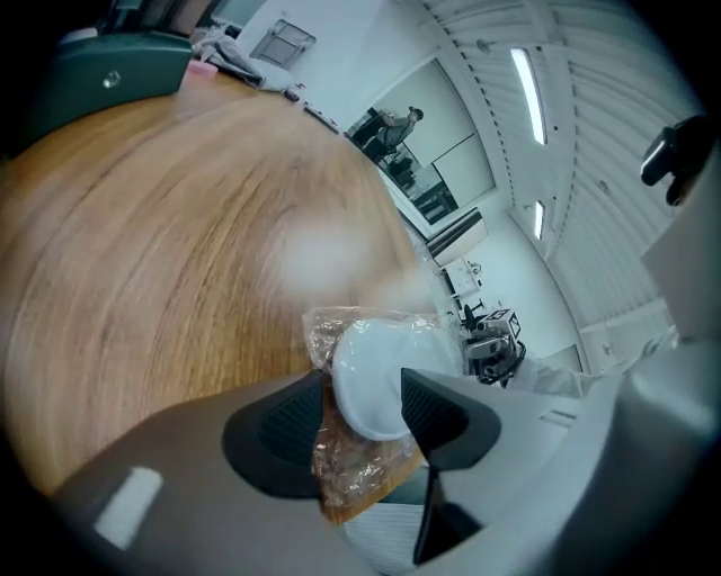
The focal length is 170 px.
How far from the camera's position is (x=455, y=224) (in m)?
3.953

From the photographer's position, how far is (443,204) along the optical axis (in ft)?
12.351

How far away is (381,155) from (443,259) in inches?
123.76

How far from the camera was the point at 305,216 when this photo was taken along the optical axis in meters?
0.191

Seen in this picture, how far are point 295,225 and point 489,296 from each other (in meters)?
4.794

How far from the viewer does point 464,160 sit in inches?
108.25

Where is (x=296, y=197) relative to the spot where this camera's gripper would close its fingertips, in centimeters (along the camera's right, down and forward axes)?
(-8.9, -17.0, 8.4)

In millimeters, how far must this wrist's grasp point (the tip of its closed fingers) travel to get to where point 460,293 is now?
4533

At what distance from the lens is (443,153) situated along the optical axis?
2.664 m

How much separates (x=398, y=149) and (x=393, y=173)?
0.515 meters

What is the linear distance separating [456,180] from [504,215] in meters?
1.955

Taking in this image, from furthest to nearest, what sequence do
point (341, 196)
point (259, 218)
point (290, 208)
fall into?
point (341, 196)
point (290, 208)
point (259, 218)

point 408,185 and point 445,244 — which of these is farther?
point 445,244

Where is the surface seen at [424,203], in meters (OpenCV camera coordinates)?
(1.533, -2.085, 3.726)

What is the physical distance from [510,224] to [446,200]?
2.003 metres

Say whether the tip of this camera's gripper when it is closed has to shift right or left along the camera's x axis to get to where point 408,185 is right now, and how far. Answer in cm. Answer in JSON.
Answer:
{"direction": "right", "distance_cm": 102.8}

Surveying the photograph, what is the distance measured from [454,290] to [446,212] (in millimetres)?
2080

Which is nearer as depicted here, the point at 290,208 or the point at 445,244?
the point at 290,208

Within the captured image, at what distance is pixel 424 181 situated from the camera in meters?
3.239

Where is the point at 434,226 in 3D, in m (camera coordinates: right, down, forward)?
(2.038, -1.732, 4.353)

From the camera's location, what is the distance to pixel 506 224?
3661mm

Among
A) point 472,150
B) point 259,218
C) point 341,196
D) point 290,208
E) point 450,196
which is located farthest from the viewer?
point 450,196

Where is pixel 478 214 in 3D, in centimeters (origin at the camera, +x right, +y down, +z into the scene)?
(298.8, -190.6, 363.1)

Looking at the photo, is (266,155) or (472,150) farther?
(472,150)

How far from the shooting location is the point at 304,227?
0.181 m

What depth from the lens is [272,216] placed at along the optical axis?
0.151 metres
